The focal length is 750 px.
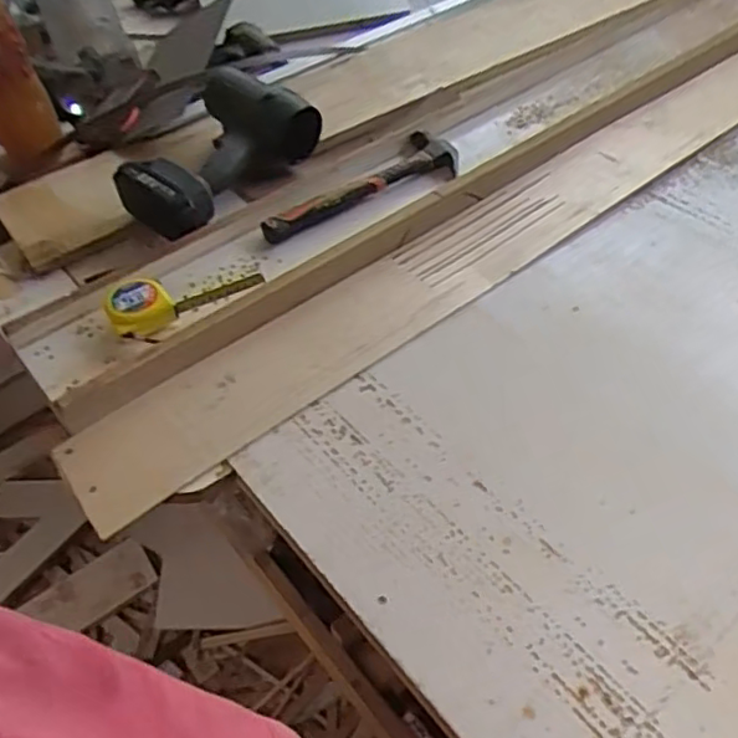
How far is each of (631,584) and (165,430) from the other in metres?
0.44

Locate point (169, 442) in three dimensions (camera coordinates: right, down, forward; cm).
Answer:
(-19.1, 7.1, 71.7)

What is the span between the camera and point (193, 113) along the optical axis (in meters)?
1.01

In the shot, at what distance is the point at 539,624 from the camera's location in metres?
0.58

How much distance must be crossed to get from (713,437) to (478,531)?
231mm

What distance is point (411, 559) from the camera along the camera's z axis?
624mm

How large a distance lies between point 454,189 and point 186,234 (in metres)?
0.33

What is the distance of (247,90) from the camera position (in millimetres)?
976

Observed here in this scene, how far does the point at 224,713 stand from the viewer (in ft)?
0.99

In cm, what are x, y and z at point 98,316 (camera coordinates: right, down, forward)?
(-28.5, -5.6, 78.8)

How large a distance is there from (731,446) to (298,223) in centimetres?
51.9

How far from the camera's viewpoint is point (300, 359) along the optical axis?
0.77 meters

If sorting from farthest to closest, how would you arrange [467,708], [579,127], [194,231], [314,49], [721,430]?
[314,49]
[579,127]
[194,231]
[721,430]
[467,708]

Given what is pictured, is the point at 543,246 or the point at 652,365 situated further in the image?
the point at 543,246

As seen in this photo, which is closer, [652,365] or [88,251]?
[652,365]

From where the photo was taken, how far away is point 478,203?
3.019 ft

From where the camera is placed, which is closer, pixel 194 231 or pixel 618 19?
pixel 194 231

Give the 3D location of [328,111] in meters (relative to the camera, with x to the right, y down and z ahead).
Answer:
(-0.057, -0.363, 1.052)

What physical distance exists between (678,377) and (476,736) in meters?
0.38

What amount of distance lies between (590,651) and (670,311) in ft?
1.27

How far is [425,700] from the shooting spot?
1.806 feet

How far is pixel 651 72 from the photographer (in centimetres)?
108.8

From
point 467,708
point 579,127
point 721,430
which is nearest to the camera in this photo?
point 467,708
